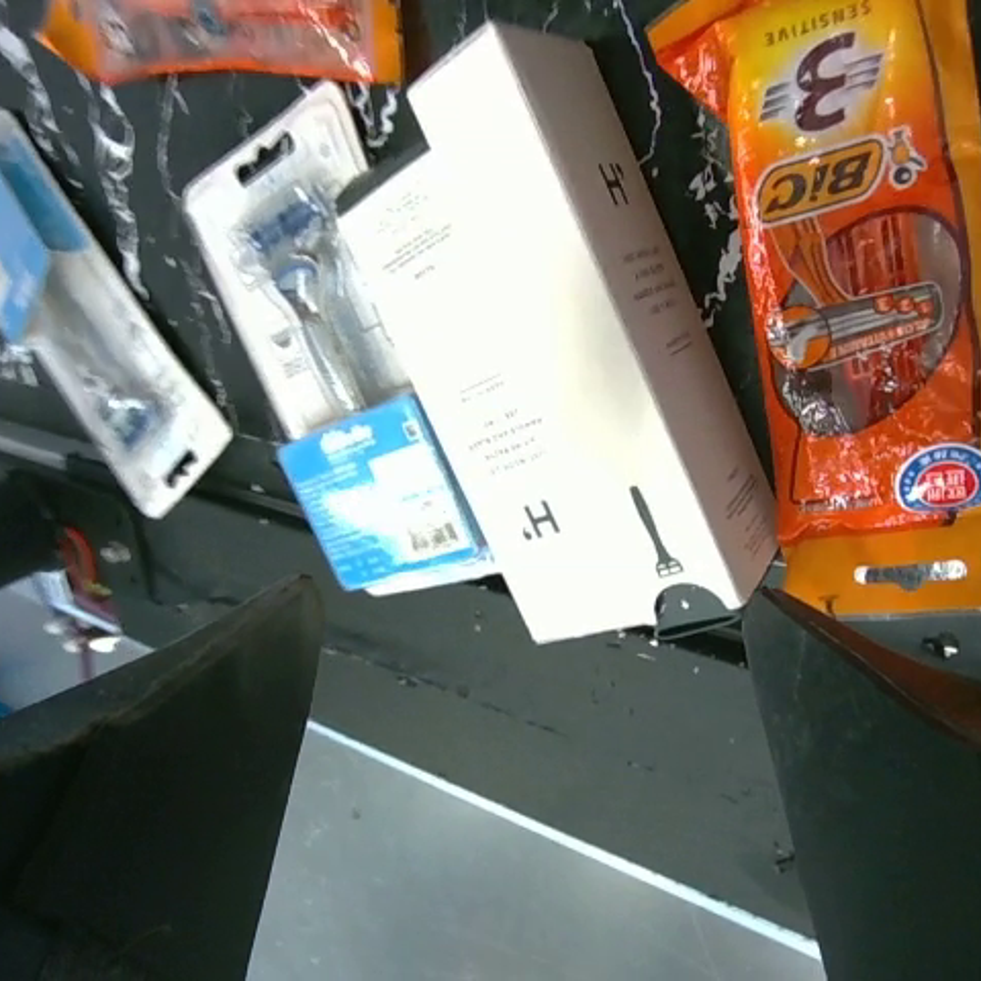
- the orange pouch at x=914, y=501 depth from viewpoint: 9 in
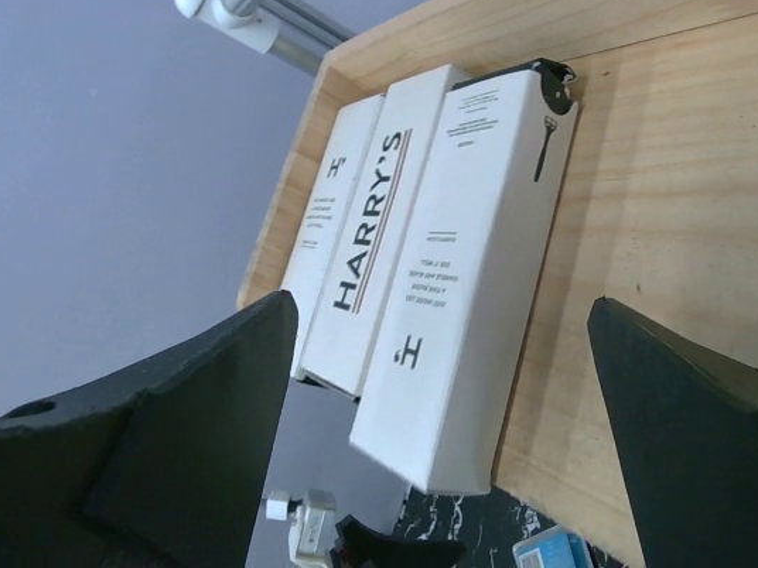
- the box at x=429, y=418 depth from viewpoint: 8 in
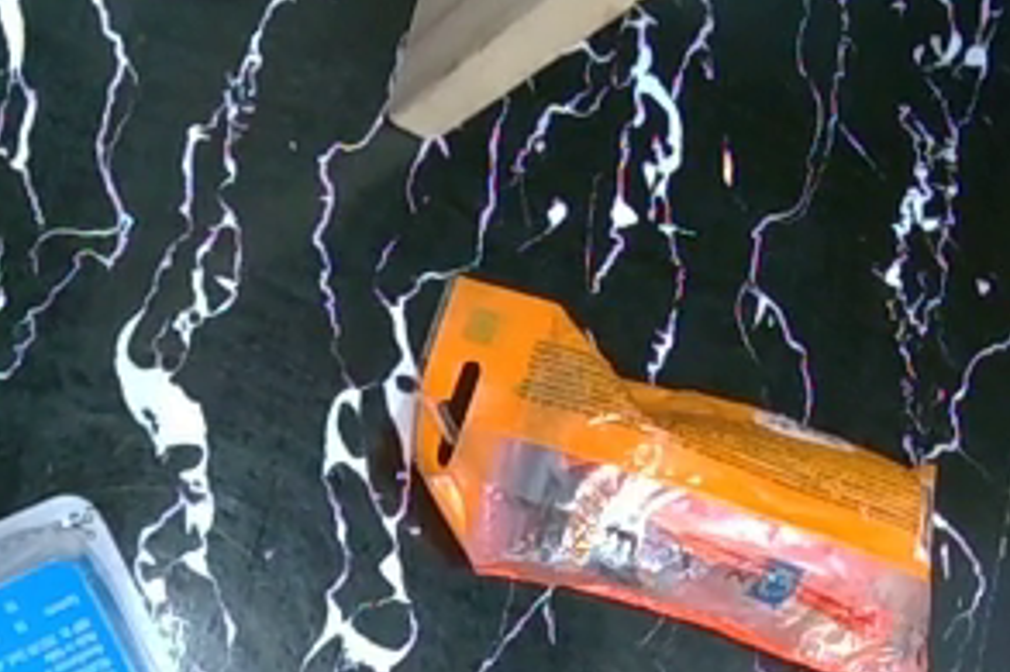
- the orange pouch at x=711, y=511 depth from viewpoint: 14 in
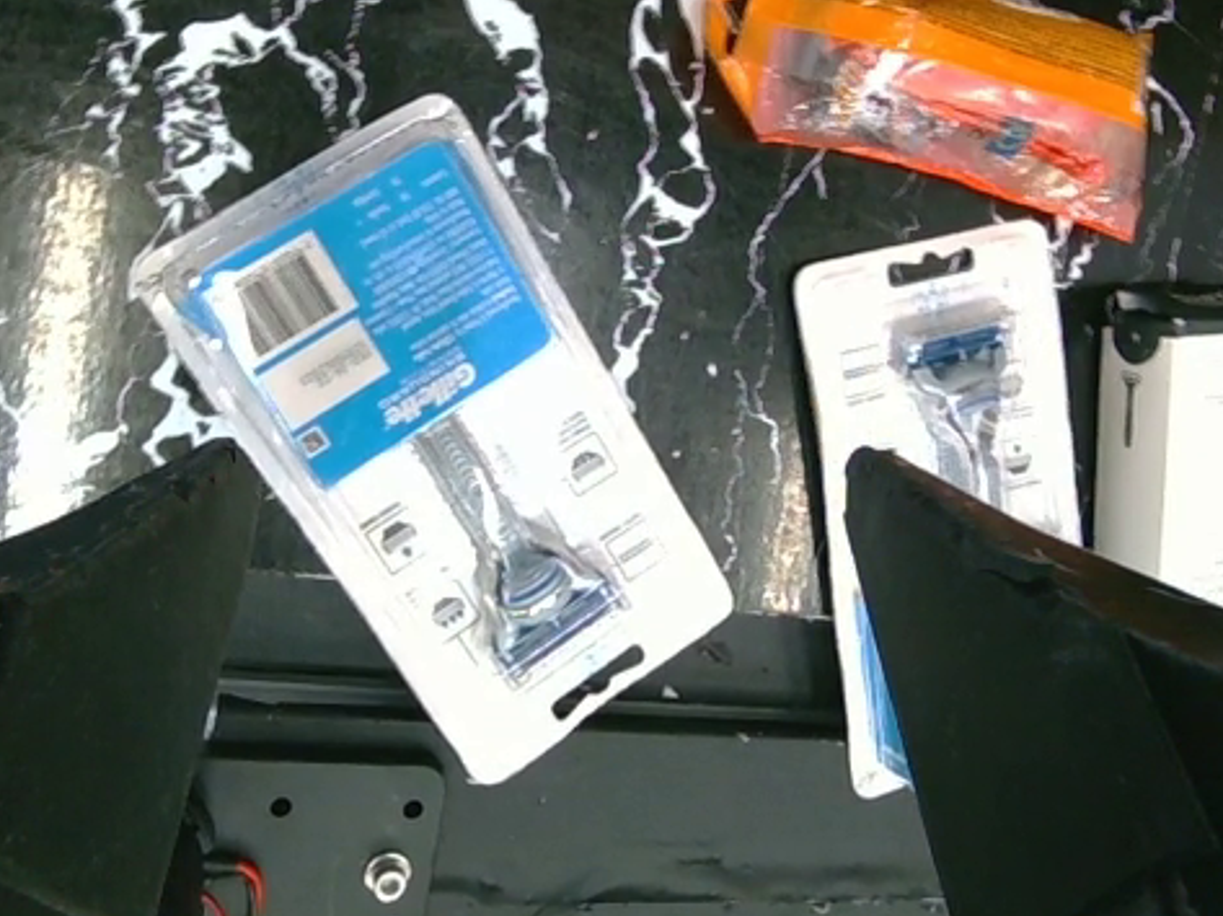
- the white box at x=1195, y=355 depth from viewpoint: 14 in
